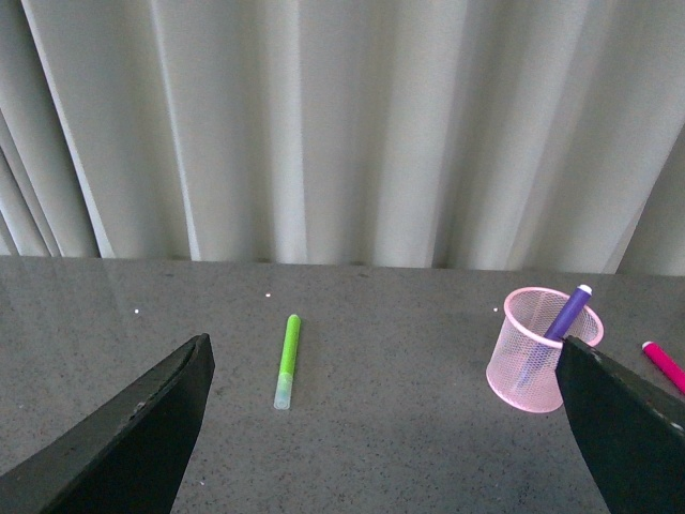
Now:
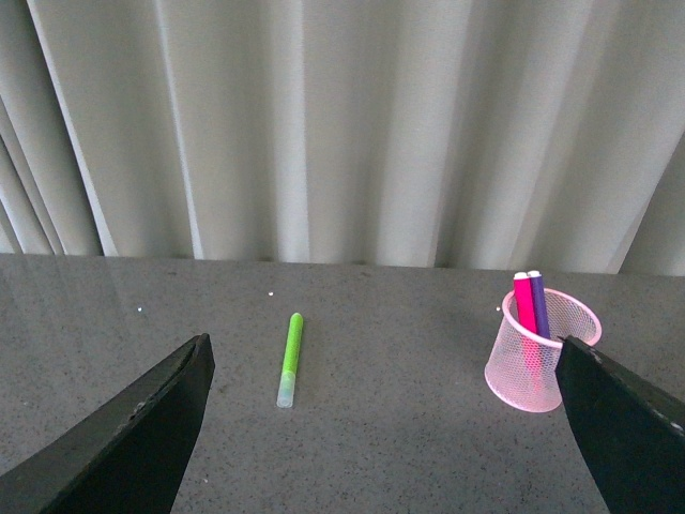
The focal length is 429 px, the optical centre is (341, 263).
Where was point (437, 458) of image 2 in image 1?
[434, 460]
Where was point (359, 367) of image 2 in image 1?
[356, 369]
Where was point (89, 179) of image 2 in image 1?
[85, 181]
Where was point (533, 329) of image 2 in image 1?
[534, 329]
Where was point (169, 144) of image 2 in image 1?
[166, 145]
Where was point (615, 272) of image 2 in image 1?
[613, 272]
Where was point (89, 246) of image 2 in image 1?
[86, 249]
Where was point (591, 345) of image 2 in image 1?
[592, 345]
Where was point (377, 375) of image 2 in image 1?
[374, 376]
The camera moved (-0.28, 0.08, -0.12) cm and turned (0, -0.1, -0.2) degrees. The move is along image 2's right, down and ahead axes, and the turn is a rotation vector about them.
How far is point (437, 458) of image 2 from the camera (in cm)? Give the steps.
In image 1: (434, 460)
Lens distortion: small
With the camera's turn undone = (434, 460) rotated by (0, 0.1, 0.2) degrees = (434, 460)
Parallax in x = 434 − 437 = -3 px, too small to triangulate
Depth ≈ 37.6 cm
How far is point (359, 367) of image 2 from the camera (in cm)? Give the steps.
In image 1: (356, 369)
Lens distortion: small
With the camera's turn undone = (356, 369) rotated by (0, 0.1, 0.2) degrees = (356, 369)
Parallax in x = 356 − 359 = -3 px, too small to triangulate
Depth ≈ 46.7 cm
